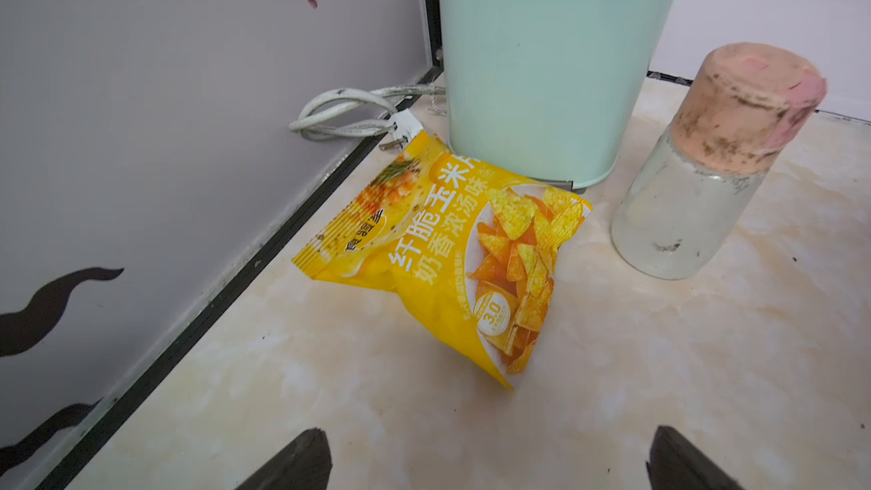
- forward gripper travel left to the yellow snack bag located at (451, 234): 10 cm
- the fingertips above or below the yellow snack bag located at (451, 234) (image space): below
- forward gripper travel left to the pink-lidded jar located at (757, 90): 8 cm
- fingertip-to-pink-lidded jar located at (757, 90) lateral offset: 11 cm right
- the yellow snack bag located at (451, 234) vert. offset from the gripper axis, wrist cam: 2 cm up
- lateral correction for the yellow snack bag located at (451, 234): left
